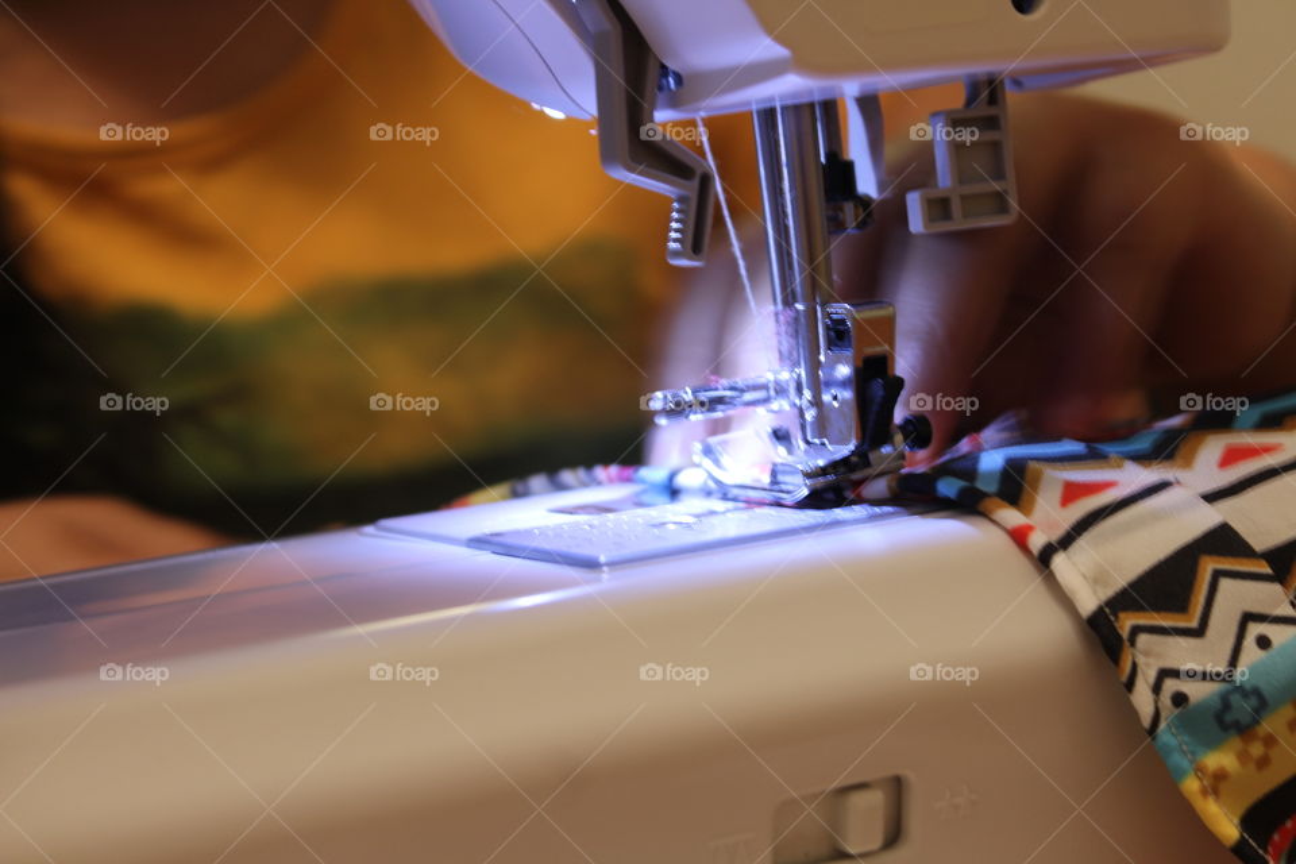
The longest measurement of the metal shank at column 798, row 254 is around 2.2 in.
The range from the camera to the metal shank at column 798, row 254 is 12.2 in.
